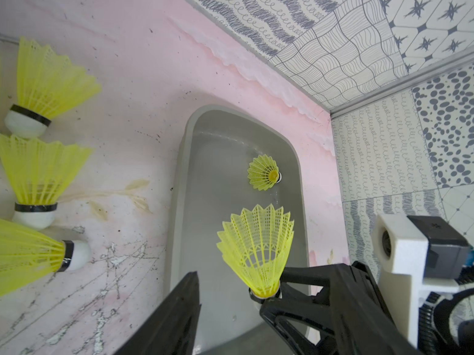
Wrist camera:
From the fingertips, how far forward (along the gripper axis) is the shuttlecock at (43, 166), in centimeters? 9.8 cm
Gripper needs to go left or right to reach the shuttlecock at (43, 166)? left
